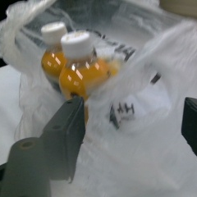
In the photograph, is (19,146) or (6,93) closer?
(19,146)

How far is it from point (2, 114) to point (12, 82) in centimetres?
12.5

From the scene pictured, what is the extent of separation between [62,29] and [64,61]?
3.7 cm

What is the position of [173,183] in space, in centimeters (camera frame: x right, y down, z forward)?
(9.0, 10.2, 20.4)

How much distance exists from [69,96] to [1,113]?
25.1 centimetres

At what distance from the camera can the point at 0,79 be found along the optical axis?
501 millimetres

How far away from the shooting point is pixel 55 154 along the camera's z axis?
69 mm

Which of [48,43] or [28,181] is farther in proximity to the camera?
[48,43]

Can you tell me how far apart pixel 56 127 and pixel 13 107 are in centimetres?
35.3

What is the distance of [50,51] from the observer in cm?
22.3

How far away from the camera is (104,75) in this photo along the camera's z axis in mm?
183

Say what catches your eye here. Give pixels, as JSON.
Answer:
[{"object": "clear bag", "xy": [141, 111]}]

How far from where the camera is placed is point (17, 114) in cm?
36.9

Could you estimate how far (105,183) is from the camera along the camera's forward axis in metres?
0.216

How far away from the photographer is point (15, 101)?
408 mm

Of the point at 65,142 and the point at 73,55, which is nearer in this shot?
the point at 65,142

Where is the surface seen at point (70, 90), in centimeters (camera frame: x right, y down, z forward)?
(-2.8, -0.8, 18.7)

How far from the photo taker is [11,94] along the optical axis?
431 millimetres
